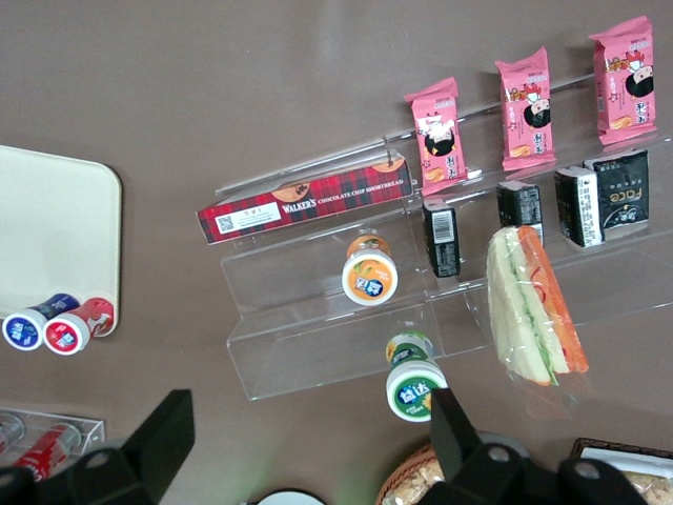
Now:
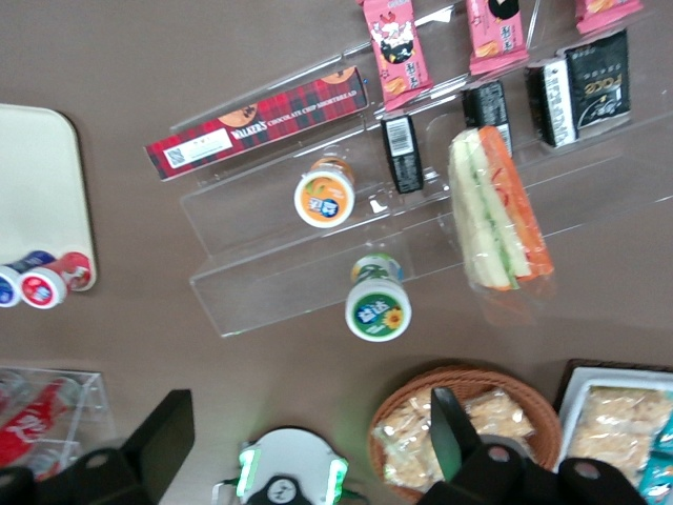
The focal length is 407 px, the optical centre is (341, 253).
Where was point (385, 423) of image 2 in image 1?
[395, 494]
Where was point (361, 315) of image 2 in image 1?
[402, 395]
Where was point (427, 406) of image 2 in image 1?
[437, 478]
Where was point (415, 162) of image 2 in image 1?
[455, 250]
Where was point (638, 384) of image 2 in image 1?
[646, 469]
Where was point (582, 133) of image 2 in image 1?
[606, 235]
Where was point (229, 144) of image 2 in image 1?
[278, 217]
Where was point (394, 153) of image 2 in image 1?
[437, 240]
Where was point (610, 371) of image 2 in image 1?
[618, 454]
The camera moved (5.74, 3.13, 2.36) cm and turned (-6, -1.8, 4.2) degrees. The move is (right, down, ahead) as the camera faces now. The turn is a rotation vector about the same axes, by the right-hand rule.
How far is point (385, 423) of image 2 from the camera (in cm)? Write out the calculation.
Same point in image 1: (395, 494)
Lens distortion: small
Corrected for the turn = (395, 494) rotated by (6, 1.8, -4.2) degrees = (420, 436)
Shift in x = 420 - 385 = 35 px
Pixels from centre = 420 - 341 = 79 px
Depth = (focal length × move right - pixels from centre × move ahead) / shift = (407 × 5.74 - 79 × 2.36) / 35 = (2336.18 - 186.44) / 35 = 2149.74 / 35 = 61.4 cm
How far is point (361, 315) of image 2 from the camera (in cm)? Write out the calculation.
Same point in image 1: (402, 395)
Lens distortion: small
Corrected for the turn = (402, 395) rotated by (6, 1.8, -4.2) degrees = (422, 344)
Shift in x = 422 - 361 = 61 px
Pixels from centre = 422 - 341 = 81 px
Depth = (focal length × move right - pixels from centre × move ahead) / shift = (407 × 5.74 - 81 × 2.36) / 61 = (2336.18 - 191.16) / 61 = 2145.02 / 61 = 35.2 cm
